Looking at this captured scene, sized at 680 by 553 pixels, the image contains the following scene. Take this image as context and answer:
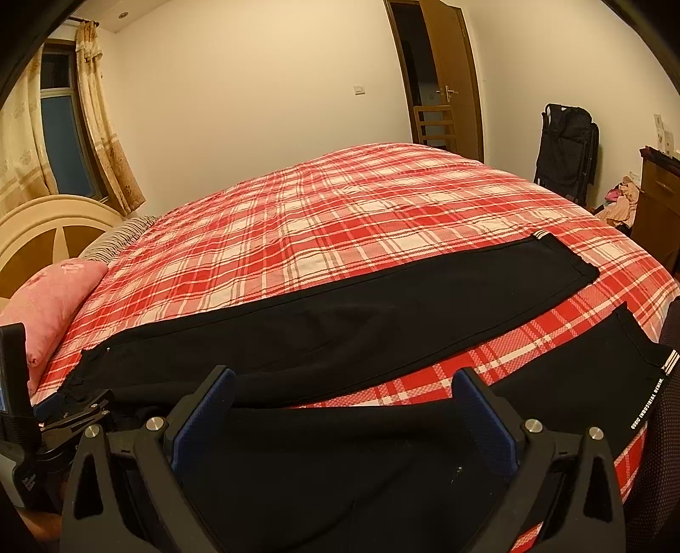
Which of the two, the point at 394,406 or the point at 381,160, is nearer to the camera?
the point at 394,406

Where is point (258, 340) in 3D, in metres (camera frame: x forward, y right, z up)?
(0.298, -0.101, -0.058)

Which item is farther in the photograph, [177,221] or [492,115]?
[492,115]

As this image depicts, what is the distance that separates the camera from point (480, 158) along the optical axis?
222.7 cm

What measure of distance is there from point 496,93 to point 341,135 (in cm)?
162.9

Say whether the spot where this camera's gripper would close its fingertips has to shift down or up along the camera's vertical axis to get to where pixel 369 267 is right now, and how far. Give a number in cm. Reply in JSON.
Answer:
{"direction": "up", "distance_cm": 7.1}

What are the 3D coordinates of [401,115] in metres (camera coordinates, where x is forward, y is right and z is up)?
(2.212, 0.613, 1.835)

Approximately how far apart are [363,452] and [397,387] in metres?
0.07

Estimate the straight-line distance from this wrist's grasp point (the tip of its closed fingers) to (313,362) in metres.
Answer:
0.14

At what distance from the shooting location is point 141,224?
114.3 cm

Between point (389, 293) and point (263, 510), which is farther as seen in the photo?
point (389, 293)

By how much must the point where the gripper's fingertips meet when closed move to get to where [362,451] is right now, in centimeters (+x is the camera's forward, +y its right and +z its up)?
(4.9, 1.4, -8.9)

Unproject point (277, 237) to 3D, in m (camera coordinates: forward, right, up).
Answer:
(0.509, -0.131, 0.109)

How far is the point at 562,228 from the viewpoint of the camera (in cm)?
35.6

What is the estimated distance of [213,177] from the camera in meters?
2.11

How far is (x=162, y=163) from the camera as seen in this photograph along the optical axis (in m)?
1.85

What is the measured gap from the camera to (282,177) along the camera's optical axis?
1037mm

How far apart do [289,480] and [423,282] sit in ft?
0.87

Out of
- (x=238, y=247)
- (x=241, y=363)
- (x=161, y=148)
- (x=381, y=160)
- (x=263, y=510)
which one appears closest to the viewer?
(x=263, y=510)

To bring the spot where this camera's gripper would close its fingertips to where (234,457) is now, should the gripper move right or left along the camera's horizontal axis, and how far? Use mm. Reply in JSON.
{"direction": "left", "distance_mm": 97}

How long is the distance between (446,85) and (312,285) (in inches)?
101.29

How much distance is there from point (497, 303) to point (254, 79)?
8.605 ft

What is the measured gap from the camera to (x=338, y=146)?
7.443ft

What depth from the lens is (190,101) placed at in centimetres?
162.6

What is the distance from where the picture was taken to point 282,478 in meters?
0.17

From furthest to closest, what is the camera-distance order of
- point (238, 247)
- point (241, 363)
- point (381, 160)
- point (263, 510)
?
point (381, 160) → point (238, 247) → point (241, 363) → point (263, 510)

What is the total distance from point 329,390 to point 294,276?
20.1 centimetres
